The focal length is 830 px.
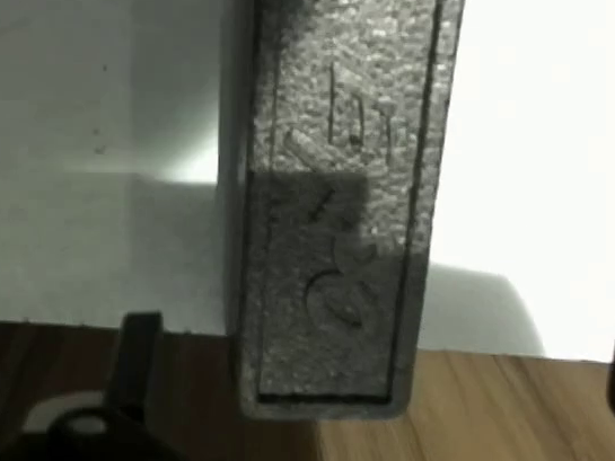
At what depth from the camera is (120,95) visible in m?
0.225

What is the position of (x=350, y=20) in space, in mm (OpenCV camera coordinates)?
(10, -49, 197)

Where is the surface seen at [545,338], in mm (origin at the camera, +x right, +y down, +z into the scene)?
(71, 33, 253)

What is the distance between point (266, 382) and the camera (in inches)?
8.65

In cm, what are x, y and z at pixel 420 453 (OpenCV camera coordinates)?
(6.2, 12.5, 46.5)

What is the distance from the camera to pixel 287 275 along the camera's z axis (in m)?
0.212

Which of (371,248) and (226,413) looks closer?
(371,248)

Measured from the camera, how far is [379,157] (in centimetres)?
20.6

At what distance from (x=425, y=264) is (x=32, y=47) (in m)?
0.120

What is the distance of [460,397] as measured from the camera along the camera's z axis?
20.87 inches

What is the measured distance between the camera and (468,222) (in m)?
0.242

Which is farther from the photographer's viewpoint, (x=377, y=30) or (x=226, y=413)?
(x=226, y=413)

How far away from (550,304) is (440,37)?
3.67 inches

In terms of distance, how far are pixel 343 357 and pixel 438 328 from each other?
0.138 feet

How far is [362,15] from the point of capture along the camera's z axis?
0.197 m

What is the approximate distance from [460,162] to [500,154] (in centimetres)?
1.1

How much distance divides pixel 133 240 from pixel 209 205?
0.080 feet

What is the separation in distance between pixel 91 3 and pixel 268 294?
90mm

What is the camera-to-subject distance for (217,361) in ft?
1.689

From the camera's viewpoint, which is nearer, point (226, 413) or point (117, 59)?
point (117, 59)

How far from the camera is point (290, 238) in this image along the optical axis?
20.9cm
